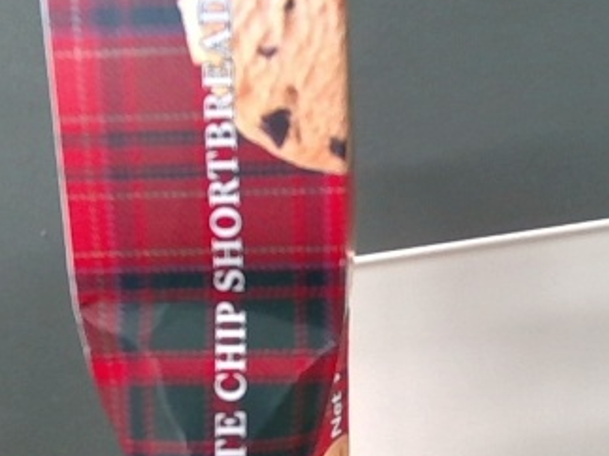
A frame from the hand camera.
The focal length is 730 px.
At what distance from the camera does point column 596, row 112 appear in inches?
=> About 13.2 inches
Is the distance from the camera to point column 553, row 415 smaller than the distance from the camera to point column 221, row 345?
=> No
How much further away from here is point column 362, row 36 than point column 319, row 342 in inches?
=> About 9.1 inches
In this photo, does point column 261, row 162 lie less than 6 inches from the point the shot was taken from?
=> Yes
How far is it from point column 319, row 342 over to point column 261, row 162 in inches?
=> About 1.0 inches
Tell me the distance between the camera and point column 108, row 223. Report lengths in inches.
=> About 4.0 inches
In three-dimensional space, how far apart are point column 108, row 223 and point column 221, row 345 in inches?
=> About 0.9 inches
